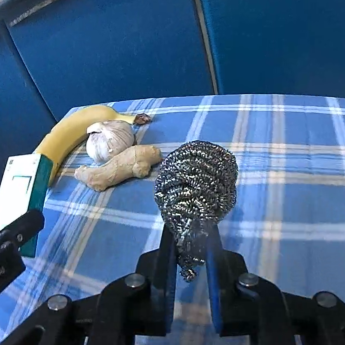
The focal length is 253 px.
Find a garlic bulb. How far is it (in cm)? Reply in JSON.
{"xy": [110, 141], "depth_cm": 24.6}
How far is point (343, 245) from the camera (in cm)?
14.9
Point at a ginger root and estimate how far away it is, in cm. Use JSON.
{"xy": [119, 167], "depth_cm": 23.1}
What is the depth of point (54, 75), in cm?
45.2
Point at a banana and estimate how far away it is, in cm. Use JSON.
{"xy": [68, 141], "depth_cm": 28.9}
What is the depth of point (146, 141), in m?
0.274
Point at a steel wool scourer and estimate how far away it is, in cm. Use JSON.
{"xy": [197, 182], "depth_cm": 11.2}
